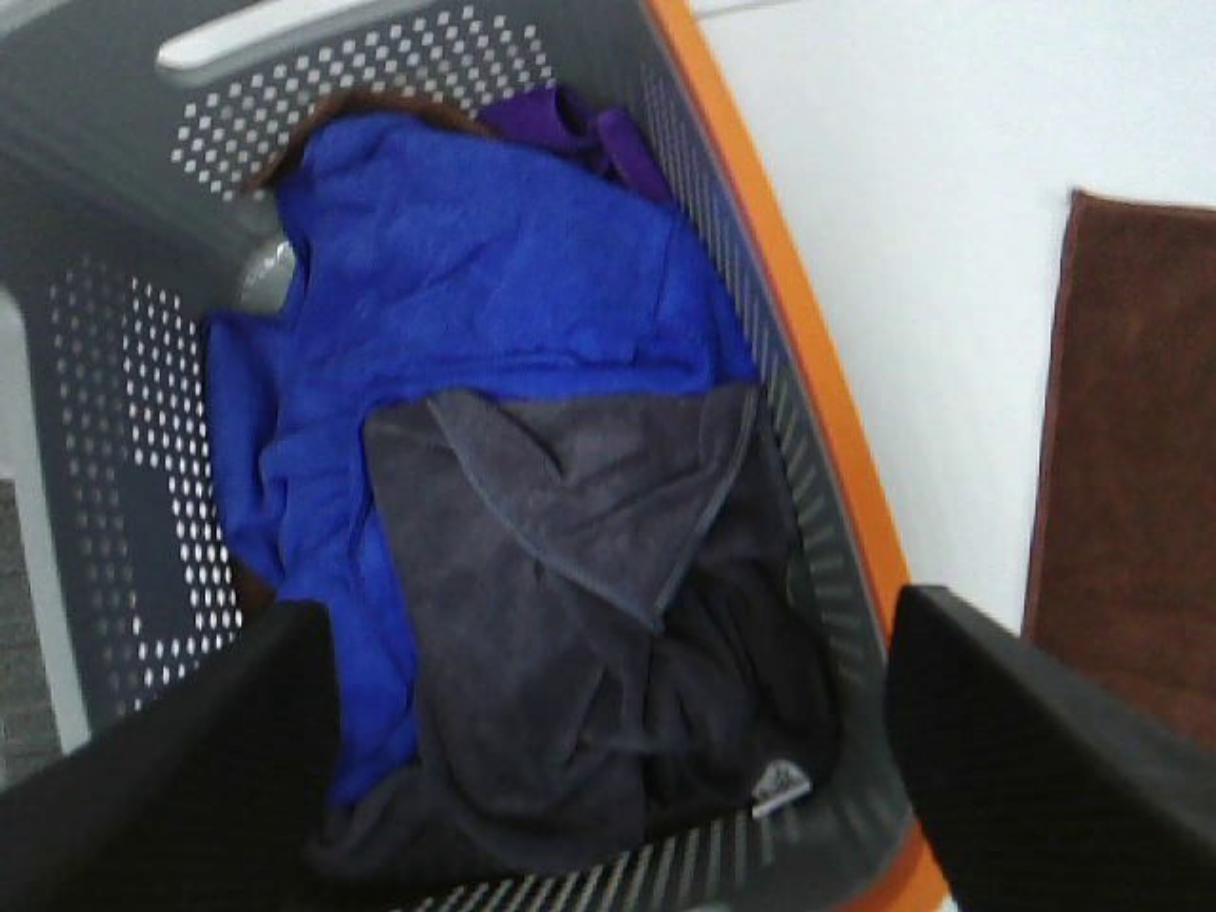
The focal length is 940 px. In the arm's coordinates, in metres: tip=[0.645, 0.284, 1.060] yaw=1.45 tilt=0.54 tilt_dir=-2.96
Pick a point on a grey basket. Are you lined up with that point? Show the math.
Grey basket: pixel (133, 236)
Spot straight below the gripper: (702, 593)
Offset right in the image ≈ -0.254 m
Offset up in the image ≈ 0.153 m
Image right, in the arm's axes = (cos(yaw), sin(yaw)) = (cos(1.45), sin(1.45)) = (0.121, 0.993)
Image up, in the arm's axes = (-sin(yaw), cos(yaw)) = (-0.993, 0.121)
Move = offset right × image right + offset up × image up = -0.254 × (0.121, 0.993) + 0.153 × (-0.993, 0.121) = (-0.183, -0.234) m
Goal = tip + move = (0.645, 0.284) + (-0.183, -0.234) = (0.462, 0.050) m
Distance to move = √((-0.183)² + (-0.234)²) = 0.297 m
Lined up (within 0.02 m)? 0.297 ≥ 0.02, so no
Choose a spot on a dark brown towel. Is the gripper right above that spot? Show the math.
Dark brown towel: pixel (1121, 603)
Spot straight below the gripper: (702, 593)
Offset right in the image ≈ 0.179 m
Offset up in the image ≈ -0.002 m
Image right, in the arm's axes = (cos(yaw), sin(yaw)) = (cos(1.45), sin(1.45)) = (0.121, 0.993)
Image up, in the arm's axes = (-sin(yaw), cos(yaw)) = (-0.993, 0.121)
Move = offset right × image right + offset up × image up = 0.179 × (0.121, 0.993) + (-0.002) × (-0.993, 0.121) = (0.024, 0.178) m
Goal = tip + move = (0.645, 0.284) + (0.024, 0.178) = (0.669, 0.462) m
Distance to move = √(0.024² + 0.178²) = 0.180 m
Lined up (within 0.02 m)? 0.180 ≥ 0.02, so no
